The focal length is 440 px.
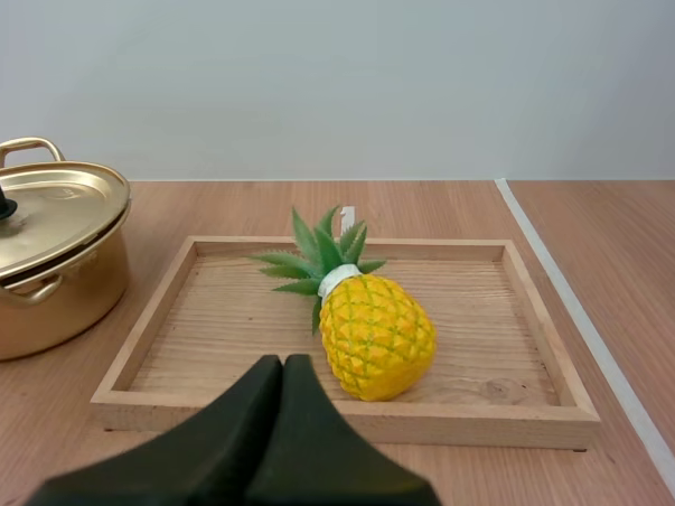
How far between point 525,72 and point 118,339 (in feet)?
1.390

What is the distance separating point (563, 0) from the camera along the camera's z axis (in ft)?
1.241

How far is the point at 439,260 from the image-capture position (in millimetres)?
349

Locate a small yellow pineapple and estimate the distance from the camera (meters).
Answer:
(367, 325), 0.218 meters

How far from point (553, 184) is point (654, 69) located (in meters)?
0.133

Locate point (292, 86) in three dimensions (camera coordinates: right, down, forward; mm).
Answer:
(-45, -166, 433)

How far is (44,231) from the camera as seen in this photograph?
277mm

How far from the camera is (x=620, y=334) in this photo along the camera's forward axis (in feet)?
0.961

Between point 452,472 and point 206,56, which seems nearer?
point 452,472

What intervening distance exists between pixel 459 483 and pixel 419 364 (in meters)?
0.062

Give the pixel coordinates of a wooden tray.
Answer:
(176,318)

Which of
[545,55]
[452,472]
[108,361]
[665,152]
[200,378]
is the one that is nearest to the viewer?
[452,472]

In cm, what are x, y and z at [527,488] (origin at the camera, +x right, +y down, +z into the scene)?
(9.4, 11.6, 21.1)

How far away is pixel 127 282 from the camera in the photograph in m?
0.338

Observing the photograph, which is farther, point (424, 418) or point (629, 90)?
point (629, 90)

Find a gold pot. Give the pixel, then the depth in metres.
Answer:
[36,264], 0.243 metres

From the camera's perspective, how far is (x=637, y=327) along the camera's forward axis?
297 mm

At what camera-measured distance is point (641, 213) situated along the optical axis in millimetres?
420

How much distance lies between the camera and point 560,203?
0.440 metres

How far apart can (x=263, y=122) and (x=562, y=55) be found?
29.7 cm
